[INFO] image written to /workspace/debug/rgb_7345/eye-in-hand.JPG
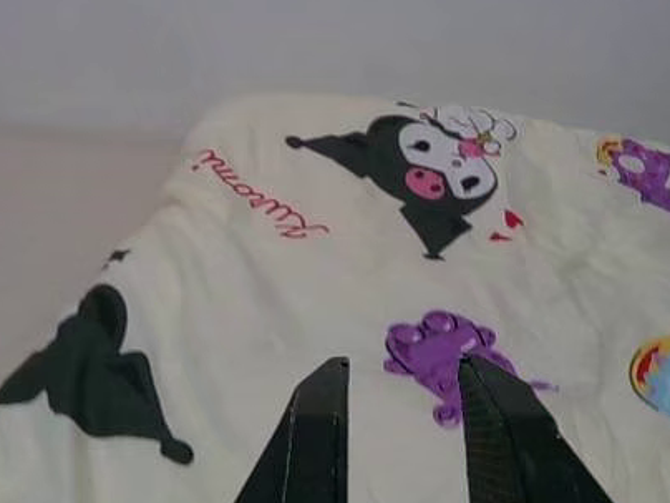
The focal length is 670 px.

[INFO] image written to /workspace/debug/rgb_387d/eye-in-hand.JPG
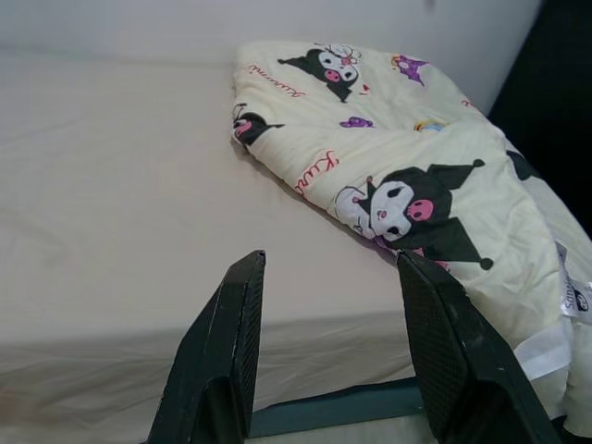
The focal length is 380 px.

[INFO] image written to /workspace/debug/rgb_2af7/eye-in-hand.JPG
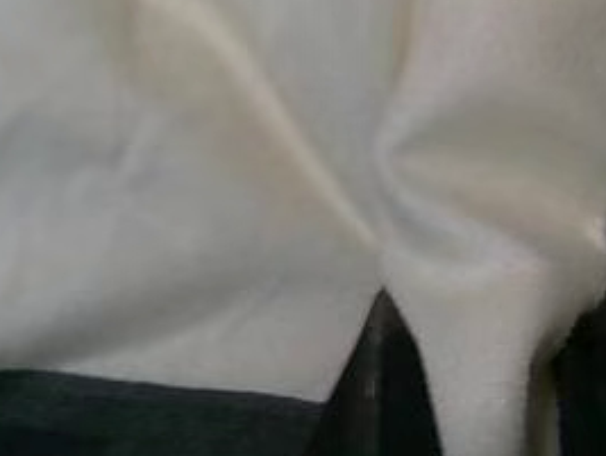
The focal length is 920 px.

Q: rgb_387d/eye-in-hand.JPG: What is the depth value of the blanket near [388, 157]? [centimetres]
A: Approximately 63.9 cm.
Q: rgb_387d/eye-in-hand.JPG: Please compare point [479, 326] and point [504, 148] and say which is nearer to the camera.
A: Point [479, 326] is nearer.
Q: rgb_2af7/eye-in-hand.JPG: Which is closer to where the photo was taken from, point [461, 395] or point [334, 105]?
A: point [461, 395]
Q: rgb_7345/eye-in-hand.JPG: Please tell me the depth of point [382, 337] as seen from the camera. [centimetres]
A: Roughly 47.1 cm from the viewpoint.
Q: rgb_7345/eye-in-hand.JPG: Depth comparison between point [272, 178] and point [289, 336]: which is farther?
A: It's point [272, 178].
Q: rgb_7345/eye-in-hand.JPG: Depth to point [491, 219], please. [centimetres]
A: About 64.4 cm from the camera.
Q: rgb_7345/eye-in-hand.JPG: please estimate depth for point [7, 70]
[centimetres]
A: Roughly 85.4 cm.
